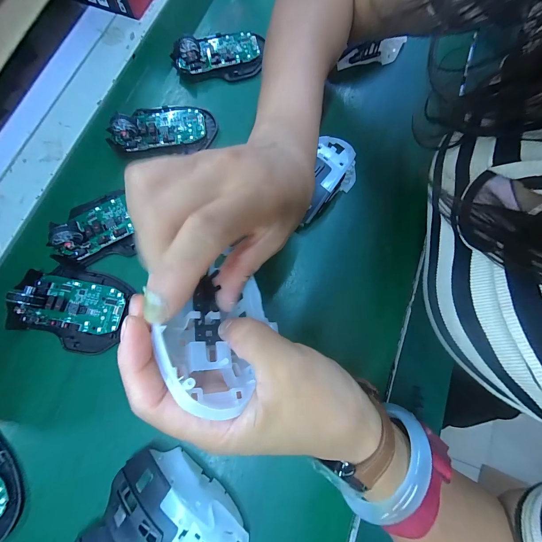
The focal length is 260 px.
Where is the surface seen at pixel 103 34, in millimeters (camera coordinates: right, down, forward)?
(-216, -305, 341)

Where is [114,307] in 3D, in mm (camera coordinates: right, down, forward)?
(-150, 35, 253)

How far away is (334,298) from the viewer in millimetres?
282

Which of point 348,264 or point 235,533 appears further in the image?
point 348,264

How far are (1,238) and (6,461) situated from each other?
8.29 inches

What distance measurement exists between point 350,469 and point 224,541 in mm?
140

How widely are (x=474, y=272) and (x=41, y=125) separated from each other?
465mm

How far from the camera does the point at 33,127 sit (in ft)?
1.020

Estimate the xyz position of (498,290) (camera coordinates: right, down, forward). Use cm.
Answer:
(14.0, 1.2, 16.3)

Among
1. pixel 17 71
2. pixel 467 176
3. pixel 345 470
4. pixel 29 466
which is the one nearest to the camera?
pixel 345 470

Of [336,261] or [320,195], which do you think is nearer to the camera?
[320,195]

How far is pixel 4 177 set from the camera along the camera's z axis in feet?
0.964

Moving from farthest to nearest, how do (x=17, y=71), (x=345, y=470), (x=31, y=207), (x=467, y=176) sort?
(x=17, y=71) > (x=31, y=207) > (x=467, y=176) > (x=345, y=470)

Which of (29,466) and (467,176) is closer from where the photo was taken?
(467,176)

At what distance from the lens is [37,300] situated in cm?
24.1

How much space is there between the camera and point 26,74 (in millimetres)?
328

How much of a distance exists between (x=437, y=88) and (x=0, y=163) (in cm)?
45.0

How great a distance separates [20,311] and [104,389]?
10.4 centimetres

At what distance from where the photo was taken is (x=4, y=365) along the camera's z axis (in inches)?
10.01

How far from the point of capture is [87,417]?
0.797ft

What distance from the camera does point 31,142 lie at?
307 millimetres

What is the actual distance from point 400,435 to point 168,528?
17.6cm

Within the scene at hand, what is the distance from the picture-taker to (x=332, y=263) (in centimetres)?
28.8
